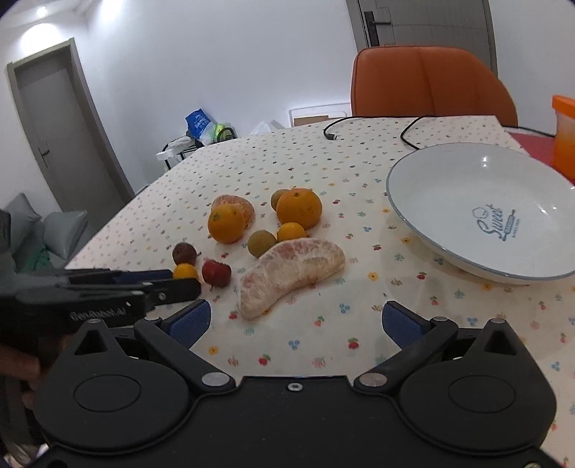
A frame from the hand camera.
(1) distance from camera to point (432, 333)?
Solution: ~76 millimeters
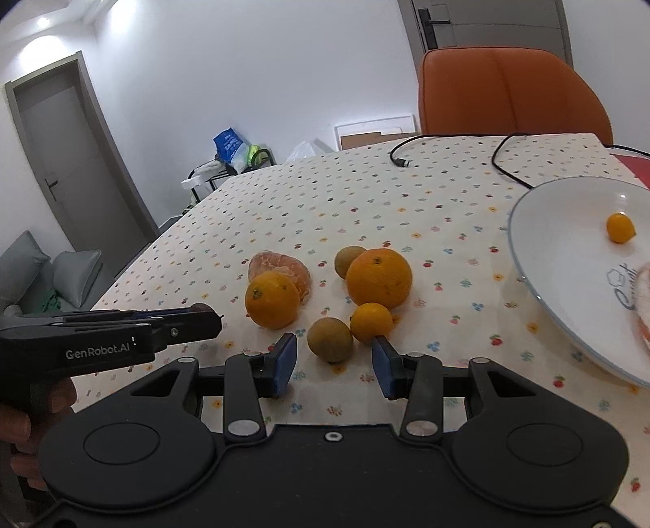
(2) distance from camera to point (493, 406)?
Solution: ~60 millimeters
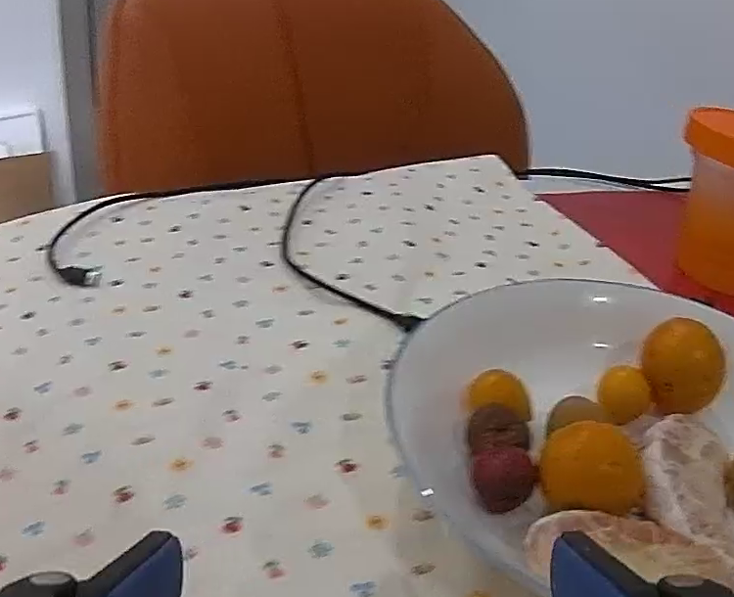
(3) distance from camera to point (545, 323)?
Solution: ~337 millimeters
